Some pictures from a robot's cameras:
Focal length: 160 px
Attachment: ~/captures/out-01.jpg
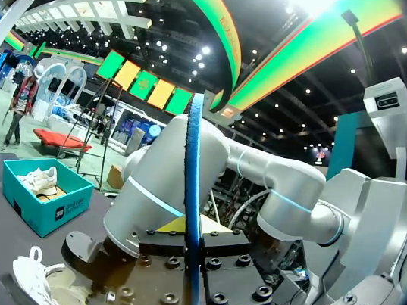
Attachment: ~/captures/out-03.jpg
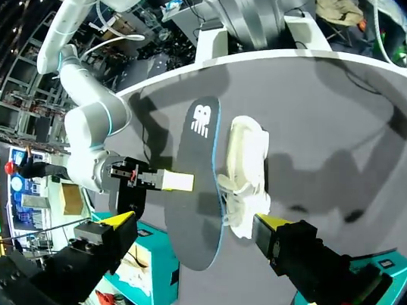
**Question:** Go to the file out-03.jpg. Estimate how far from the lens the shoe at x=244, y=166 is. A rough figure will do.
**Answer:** approx. 0.3 m

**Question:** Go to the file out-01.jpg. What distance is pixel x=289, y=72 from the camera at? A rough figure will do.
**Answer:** approx. 3.6 m

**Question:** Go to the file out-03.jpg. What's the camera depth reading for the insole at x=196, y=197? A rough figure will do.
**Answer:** approx. 0.2 m

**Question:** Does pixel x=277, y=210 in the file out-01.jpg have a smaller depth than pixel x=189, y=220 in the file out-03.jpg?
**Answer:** nope

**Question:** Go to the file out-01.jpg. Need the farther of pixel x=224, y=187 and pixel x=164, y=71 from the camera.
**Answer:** pixel x=164, y=71

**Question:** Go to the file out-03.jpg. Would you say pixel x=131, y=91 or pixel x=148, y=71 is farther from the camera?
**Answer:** pixel x=148, y=71

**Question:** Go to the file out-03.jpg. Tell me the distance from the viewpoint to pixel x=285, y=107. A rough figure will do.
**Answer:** approx. 0.4 m

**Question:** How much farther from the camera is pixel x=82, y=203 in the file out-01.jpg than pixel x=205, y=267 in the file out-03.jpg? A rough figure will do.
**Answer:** 0.4 m

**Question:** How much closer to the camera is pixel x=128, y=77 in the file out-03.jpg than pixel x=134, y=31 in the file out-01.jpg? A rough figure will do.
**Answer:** 2.1 m

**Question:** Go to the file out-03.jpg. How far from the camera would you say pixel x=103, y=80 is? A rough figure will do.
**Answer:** approx. 2.5 m

